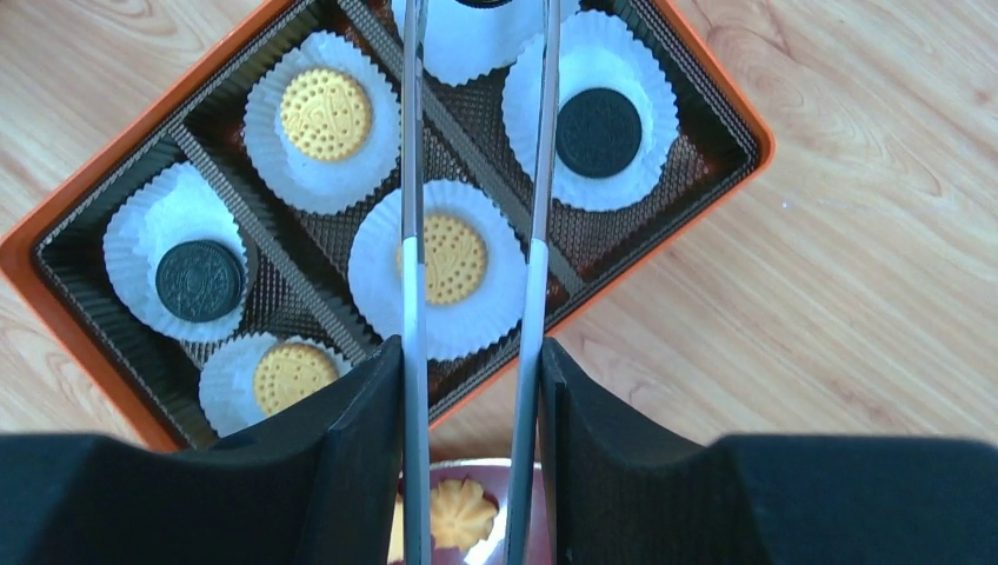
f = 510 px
<question>If each half of the frame held a separate inventory, which half's inventory, right or left, would contain the golden round cookie near (324, 102)?</question>
<answer>left</answer>
<question>To guard the black cookie near (597, 134) against a sideways collision with the golden round cookie near (324, 102), on which side of the black cookie near (597, 134) should a bumper go, left or right?</question>
<answer>left</answer>
